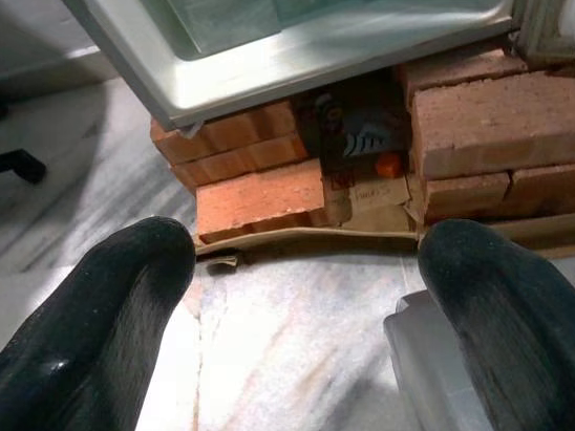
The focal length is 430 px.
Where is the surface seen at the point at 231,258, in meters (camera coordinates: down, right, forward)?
(0.067, -0.088, 0.667)

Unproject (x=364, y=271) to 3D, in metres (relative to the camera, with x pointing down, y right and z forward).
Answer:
(0.083, 0.114, 0.636)

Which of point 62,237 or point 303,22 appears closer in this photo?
point 303,22

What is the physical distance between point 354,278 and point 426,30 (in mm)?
344

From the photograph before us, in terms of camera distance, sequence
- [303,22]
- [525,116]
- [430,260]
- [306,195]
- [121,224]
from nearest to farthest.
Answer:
[430,260] → [525,116] → [303,22] → [306,195] → [121,224]

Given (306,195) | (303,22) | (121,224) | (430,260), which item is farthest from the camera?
(121,224)

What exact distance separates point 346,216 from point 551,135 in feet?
1.001

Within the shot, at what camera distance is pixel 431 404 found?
7.89 inches

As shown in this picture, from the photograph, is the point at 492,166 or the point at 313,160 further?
the point at 313,160

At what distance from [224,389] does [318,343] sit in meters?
0.151

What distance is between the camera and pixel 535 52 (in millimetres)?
458

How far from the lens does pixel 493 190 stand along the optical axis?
0.522 meters

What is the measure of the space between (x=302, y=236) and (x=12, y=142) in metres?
0.811

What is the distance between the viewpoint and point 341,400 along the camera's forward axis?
562 mm

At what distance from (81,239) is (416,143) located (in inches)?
25.42

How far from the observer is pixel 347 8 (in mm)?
536

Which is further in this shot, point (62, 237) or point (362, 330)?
point (62, 237)

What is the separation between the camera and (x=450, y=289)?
8.8 cm

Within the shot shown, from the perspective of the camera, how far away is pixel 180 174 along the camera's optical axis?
26.71 inches

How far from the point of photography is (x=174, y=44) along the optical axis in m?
0.552

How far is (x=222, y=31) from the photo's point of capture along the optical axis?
0.546 m

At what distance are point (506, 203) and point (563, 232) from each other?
0.087 m

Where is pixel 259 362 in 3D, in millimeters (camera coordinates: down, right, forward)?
(211, -40, 613)
